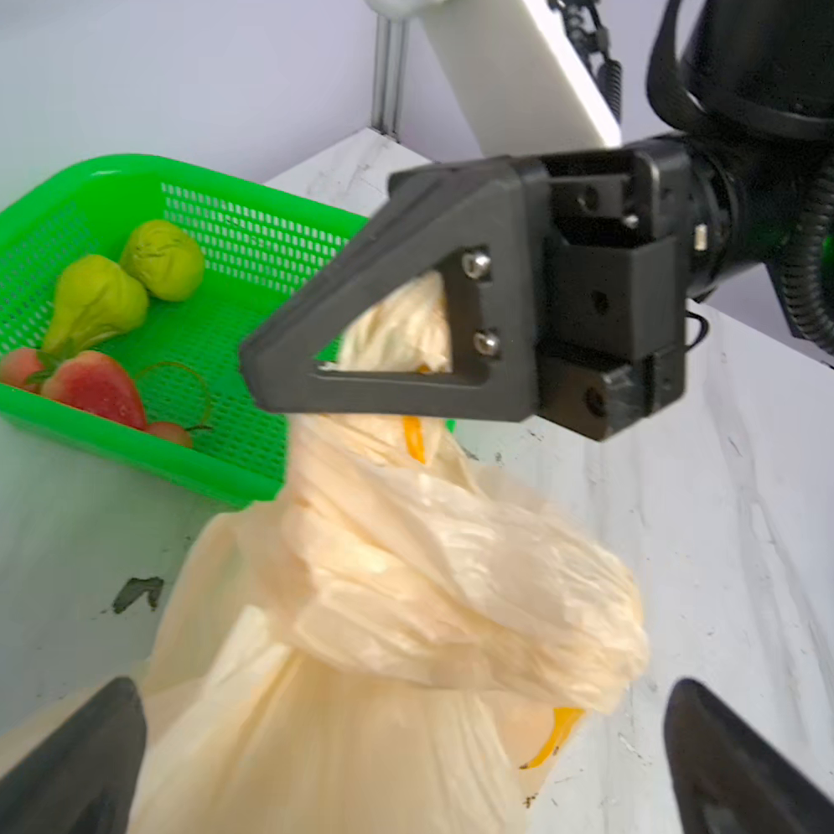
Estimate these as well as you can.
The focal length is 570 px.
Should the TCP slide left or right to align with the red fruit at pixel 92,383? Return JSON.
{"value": "left"}
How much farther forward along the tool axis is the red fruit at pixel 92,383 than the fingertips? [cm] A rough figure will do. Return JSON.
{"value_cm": 31}
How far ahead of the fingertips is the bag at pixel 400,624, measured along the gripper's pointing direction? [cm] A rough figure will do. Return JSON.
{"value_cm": 3}
